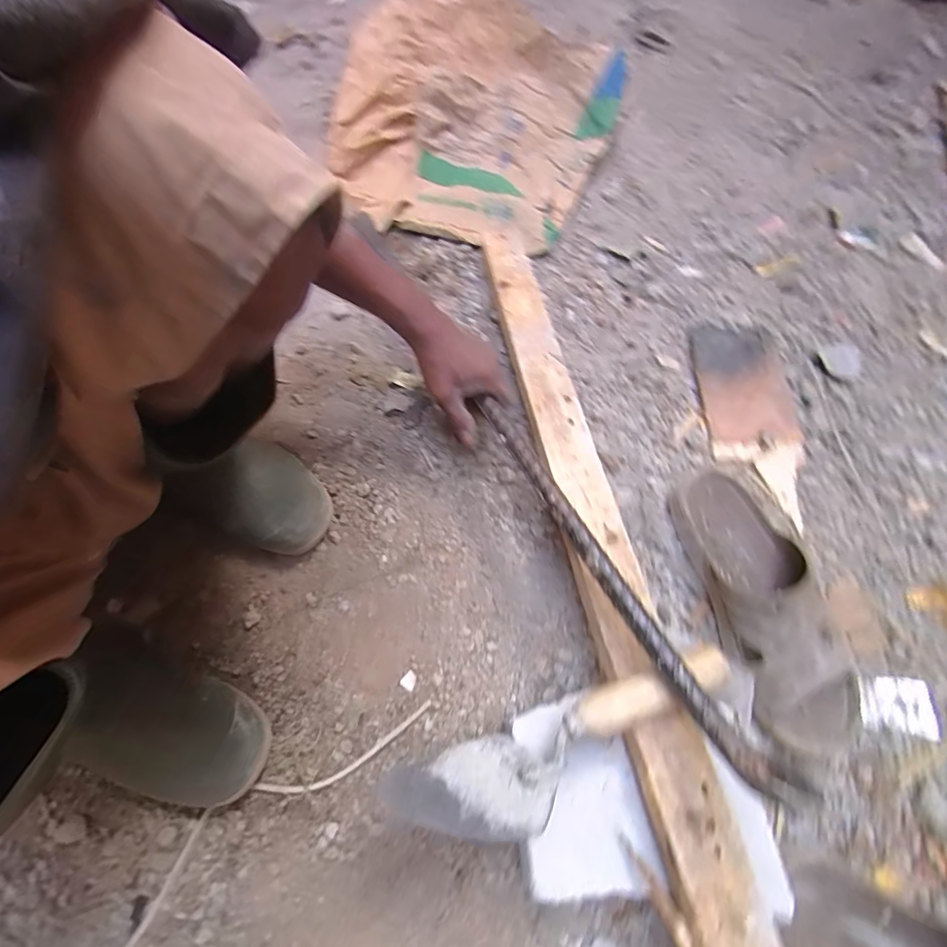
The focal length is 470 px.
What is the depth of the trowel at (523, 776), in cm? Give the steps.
Edge pixels: (388, 813), (729, 672)
Physical span parallel to the image plane ~ 28.8 cm
Span in the image = sqrt((729 - 388)**2 + (813 - 672)**2) = 369 px
Depth = focal length * physical span / span in the image = 470 * 28.8 / 369 = 36.7 cm
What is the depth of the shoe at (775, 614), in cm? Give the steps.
Edge pixels: (711, 468), (831, 756)
Physical span parallel to the image plane ~ 31.6 cm
Span in the image = sqrt((831 - 711)**2 + (756 - 468)**2) = 312 px
Depth = focal length * physical span / span in the image = 470 * 31.6 / 312 = 47.6 cm
